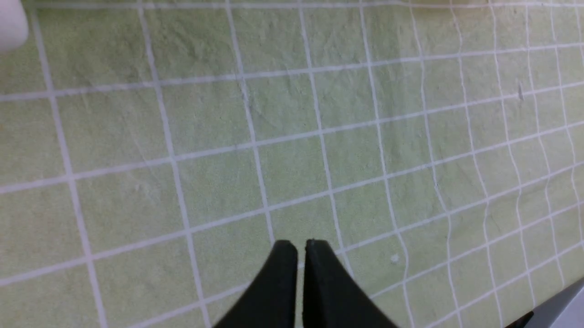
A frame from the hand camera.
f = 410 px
Quick one: the surface at [192, 251] or the surface at [303, 146], which is farther out from the camera?
surface at [303, 146]

Give the depth of the surface at [59, 196] relative to the camera. Measure in millimeters.
193

Estimate depth: the surface at [500, 153]. Measure in millimeters.
354

